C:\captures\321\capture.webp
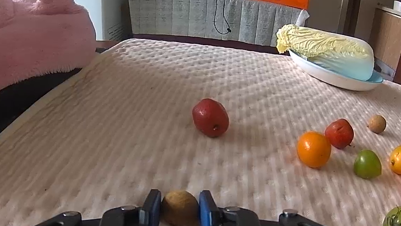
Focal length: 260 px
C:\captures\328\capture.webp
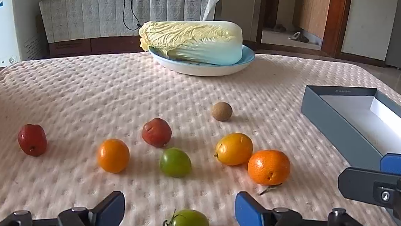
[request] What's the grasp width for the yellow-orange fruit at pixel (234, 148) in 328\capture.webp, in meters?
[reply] Roughly 0.038 meters.
